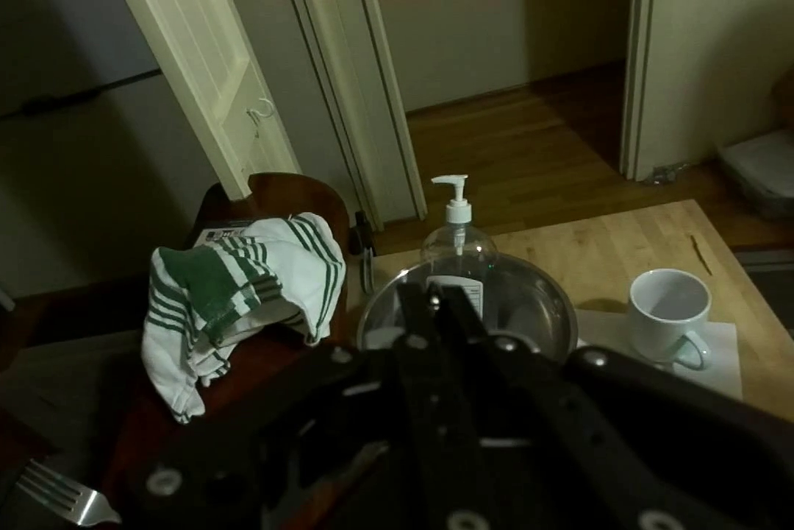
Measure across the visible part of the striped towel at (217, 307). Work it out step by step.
True size ≈ 29.0 cm
Edges: (141, 355), (333, 236)
Size in pixels = √((333 - 141)² + (355 - 236)²) = 226 px
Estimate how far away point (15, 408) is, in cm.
138.5
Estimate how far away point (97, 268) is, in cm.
271.5
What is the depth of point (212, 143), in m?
0.87
